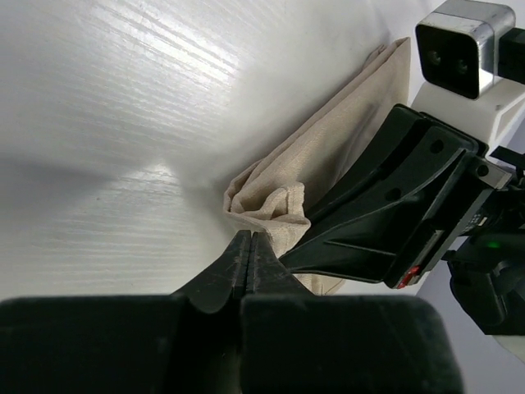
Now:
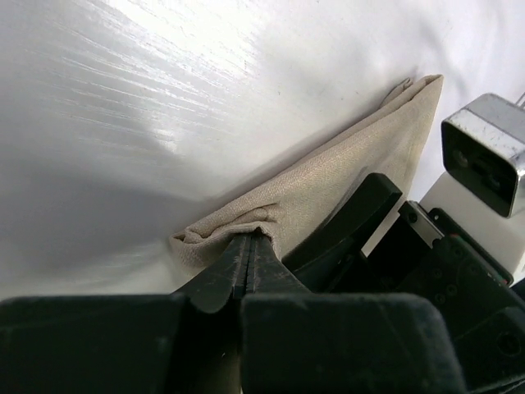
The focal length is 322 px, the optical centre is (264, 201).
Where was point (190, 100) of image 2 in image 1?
[250, 23]
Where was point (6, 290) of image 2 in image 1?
[123, 152]
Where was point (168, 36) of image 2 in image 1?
out of view
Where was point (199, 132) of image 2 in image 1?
[254, 51]
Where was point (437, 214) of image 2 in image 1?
moved
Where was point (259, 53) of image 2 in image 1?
out of view
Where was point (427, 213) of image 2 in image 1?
moved
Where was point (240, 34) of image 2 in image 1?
out of view
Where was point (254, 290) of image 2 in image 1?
on the gripper
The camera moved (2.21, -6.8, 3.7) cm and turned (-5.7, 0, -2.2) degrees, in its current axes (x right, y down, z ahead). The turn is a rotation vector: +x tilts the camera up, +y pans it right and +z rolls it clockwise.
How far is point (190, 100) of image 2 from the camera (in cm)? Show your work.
Match in image 1: (250, 23)
Lens distortion: small
With the camera's turn undone = (250, 23) rotated by (5.7, 0, 2.2) degrees = (257, -22)
Shift in y = -22 - 100 = -122 px
Pixels from centre = -22 - 201 = -223 px
Depth = (focal length × move down - pixels from centre × move ahead) / shift = (322 × (-6.8) - (-223) × 3.7) / (-122) = (-2189.6 - (-825.1)) / (-122) = -1364.5 / (-122) = 11.2 cm
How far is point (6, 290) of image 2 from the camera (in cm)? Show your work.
Match in image 1: (123, 152)
Lens distortion: small
With the camera's turn undone = (123, 152) rotated by (5.7, 0, 2.2) degrees = (123, 113)
Shift in y = 113 - 290 = -177 px
Pixels from centre = 113 - 201 = -88 px
Depth = (focal length × move down - pixels from centre × move ahead) / shift = (322 × (-6.8) - (-88) × 3.7) / (-177) = (-2189.6 - (-325.6)) / (-177) = -1864 / (-177) = 10.5 cm
